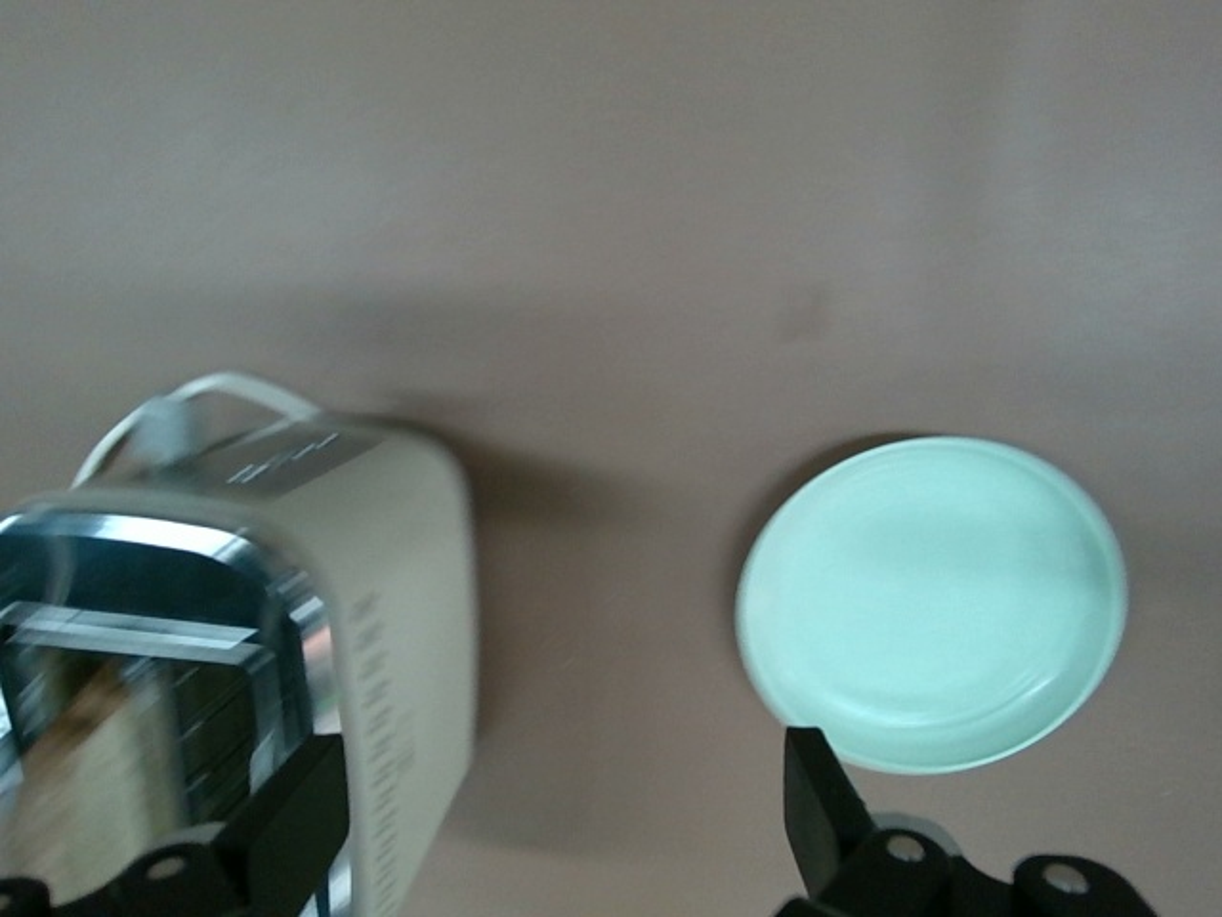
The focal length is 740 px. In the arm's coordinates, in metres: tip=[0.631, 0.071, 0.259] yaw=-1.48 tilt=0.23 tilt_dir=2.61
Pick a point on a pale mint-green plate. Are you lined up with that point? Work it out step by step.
Pale mint-green plate: at (932, 600)
Going straight down, the gripper lands at: (662, 448)
Error right in the image ≈ 0.154 m
Error up in the image ≈ -0.086 m
Image right, in the arm's axes = (cos(yaw), sin(yaw)) = (cos(-1.48), sin(-1.48)) = (0.091, -0.996)
Image up, in the arm's axes = (-sin(yaw), cos(yaw)) = (0.996, 0.091)
Move = error right × image right + error up × image up = 0.154 × (0.091, -0.996) + (-0.086) × (0.996, 0.091) = (-0.072, -0.161) m
Goal = tip + move = (0.631, 0.071) + (-0.072, -0.161) = (0.559, -0.090) m
Distance to move = √((-0.072)² + (-0.161)²) = 0.176 m
Lined up (within 0.02 m)? 0.176 ≥ 0.02, so no
